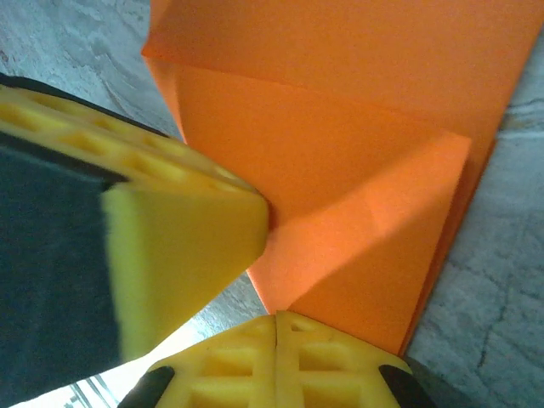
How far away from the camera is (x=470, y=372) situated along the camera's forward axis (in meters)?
0.064

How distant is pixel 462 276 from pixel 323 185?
0.032 meters

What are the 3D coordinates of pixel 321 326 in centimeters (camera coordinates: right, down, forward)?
(1.2, 3.0, 8.0)

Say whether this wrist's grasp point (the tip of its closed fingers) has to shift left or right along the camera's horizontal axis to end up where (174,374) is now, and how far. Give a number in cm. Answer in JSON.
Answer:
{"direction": "left", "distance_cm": 1.9}

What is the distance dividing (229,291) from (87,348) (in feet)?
0.171

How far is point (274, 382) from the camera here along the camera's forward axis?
59mm

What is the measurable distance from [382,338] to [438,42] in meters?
0.059

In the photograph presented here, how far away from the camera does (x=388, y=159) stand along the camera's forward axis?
63 millimetres

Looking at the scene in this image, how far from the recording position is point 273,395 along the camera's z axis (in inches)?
2.18

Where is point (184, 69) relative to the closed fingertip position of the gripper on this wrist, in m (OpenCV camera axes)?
(-0.026, -0.074, 0.002)

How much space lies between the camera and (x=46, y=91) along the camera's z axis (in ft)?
0.265

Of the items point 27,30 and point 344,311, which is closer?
point 344,311

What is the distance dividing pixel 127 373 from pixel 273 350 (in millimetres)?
154

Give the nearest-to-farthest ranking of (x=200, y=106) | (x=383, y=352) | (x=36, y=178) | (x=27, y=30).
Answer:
(x=36, y=178) → (x=383, y=352) → (x=200, y=106) → (x=27, y=30)

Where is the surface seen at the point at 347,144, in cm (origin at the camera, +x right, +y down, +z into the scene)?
(1.5, -1.2, 6.7)

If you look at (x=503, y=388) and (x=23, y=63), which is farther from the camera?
(x=23, y=63)

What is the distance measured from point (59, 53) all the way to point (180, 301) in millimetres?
149

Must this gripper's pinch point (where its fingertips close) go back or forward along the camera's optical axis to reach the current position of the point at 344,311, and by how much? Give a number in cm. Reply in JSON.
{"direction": "back", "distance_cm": 1.7}

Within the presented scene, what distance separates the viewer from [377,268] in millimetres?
69

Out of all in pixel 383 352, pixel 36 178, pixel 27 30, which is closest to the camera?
pixel 36 178

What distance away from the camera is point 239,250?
7.5 centimetres

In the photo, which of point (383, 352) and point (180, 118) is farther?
point (180, 118)

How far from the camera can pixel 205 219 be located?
0.211 ft

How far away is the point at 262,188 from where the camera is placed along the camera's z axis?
84 millimetres

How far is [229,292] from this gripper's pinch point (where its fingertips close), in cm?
2.2

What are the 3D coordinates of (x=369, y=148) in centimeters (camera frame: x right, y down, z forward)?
(1.9, -1.1, 6.5)

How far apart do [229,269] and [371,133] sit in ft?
0.136
